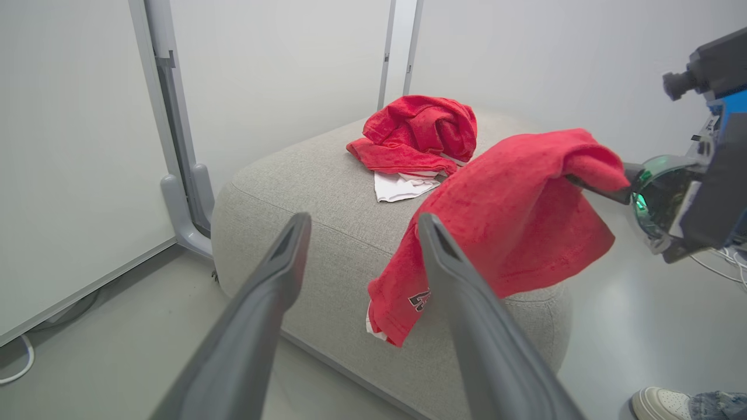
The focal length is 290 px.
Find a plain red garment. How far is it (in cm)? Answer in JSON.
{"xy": [421, 129], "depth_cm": 42.9}
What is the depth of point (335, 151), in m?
0.542
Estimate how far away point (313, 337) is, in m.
0.448
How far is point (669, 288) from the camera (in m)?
0.867
